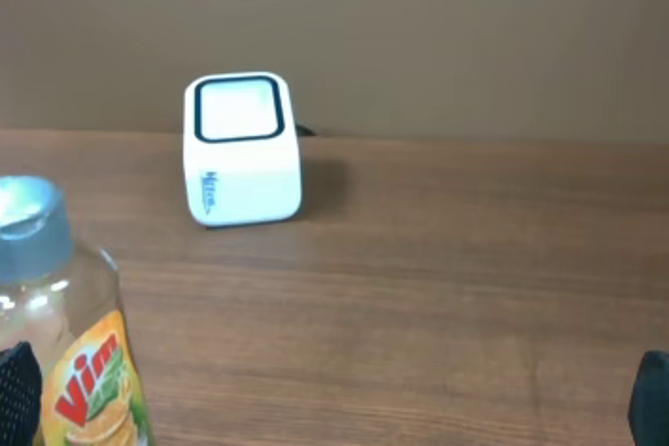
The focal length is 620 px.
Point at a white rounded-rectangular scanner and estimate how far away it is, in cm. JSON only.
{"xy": [239, 121], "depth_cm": 50.4}
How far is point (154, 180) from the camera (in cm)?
56.8
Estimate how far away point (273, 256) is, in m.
0.455
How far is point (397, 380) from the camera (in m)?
0.340
